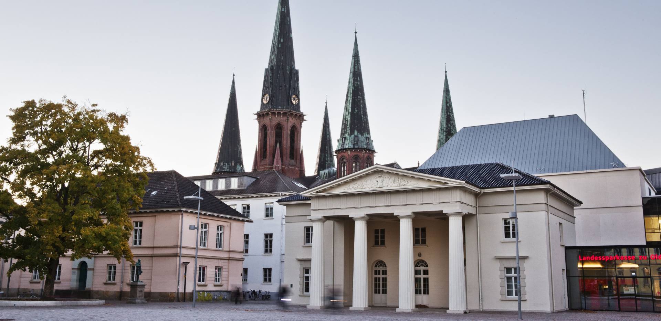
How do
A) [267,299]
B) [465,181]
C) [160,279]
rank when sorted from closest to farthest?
[465,181] → [160,279] → [267,299]

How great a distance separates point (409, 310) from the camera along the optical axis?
1422 inches

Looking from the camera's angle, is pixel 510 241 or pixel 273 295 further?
pixel 273 295

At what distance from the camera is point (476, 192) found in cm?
3775

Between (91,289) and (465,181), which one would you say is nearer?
(465,181)

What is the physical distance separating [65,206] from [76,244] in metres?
2.50

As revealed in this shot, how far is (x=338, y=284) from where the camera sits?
4162cm

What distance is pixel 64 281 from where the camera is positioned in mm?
50188

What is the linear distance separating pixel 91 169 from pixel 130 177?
7.90 feet

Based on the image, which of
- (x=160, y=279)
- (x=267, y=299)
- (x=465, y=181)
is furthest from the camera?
(x=267, y=299)

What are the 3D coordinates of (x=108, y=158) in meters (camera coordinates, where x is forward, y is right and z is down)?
(38.84, -14.07, -0.11)

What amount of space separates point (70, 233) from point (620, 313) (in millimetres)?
32109

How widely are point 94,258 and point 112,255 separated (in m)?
4.83

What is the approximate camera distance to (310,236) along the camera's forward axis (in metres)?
45.1

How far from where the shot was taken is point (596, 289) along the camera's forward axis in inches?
1503

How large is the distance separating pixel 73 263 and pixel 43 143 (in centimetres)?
1609

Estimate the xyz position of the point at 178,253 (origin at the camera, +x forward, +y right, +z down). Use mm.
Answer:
(46125, -11441, 6971)

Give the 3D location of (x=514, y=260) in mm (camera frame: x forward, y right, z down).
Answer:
(36625, 10978, 5988)

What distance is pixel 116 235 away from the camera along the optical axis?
3728 centimetres

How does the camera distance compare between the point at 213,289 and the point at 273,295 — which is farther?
the point at 273,295

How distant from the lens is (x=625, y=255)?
37438mm

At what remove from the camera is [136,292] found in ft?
135

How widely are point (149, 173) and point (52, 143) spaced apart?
615 inches
